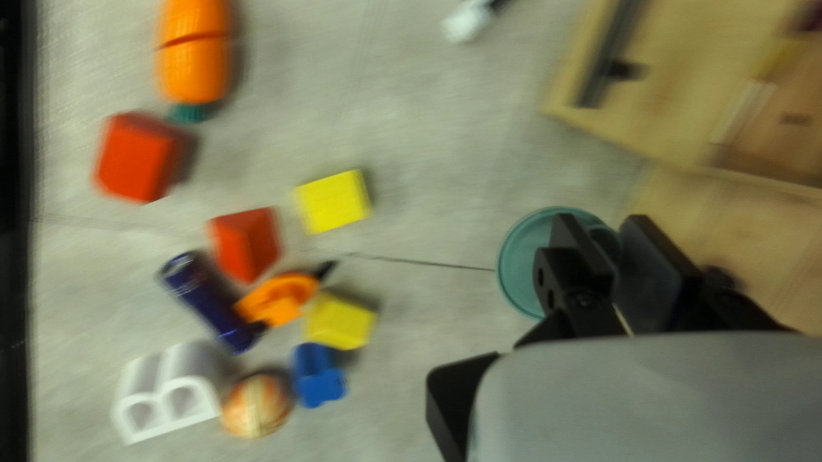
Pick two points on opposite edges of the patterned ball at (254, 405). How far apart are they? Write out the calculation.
True size ≈ 4.8 cm
Opposite edges: (245, 378), (266, 435)
Size in the image = √((266 − 245)² + (435 − 378)²) = 61 px
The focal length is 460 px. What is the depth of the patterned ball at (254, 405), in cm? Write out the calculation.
Distance = focal length × true size / size in the image = 460 × 4.8 / 61 = 36.2 cm
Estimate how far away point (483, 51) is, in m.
0.321
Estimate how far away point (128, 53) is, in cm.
25.9
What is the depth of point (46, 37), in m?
0.245
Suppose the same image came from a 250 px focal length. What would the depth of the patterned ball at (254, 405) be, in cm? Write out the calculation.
Distance = focal length × true size / size in the image = 250 × 4.8 / 61 = 19.7 cm
